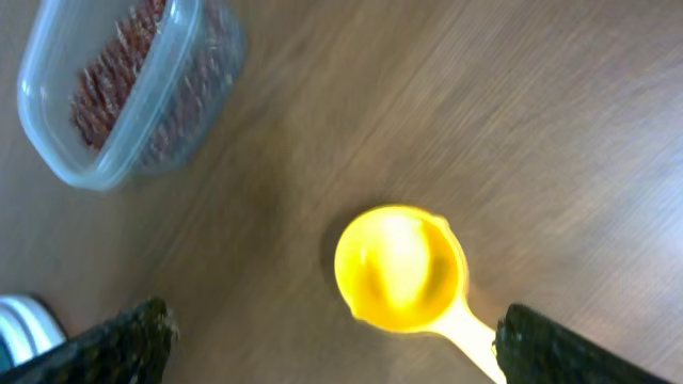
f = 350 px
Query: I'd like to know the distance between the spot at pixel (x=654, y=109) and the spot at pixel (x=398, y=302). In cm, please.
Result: about 15.6cm
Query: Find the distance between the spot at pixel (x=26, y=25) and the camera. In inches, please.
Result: about 15.0in
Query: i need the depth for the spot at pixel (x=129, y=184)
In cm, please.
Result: about 30.8cm
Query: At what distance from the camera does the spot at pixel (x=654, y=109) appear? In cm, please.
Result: about 15.7cm
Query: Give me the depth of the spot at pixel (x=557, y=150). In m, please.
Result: about 0.173m
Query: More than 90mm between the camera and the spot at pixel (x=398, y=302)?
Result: yes
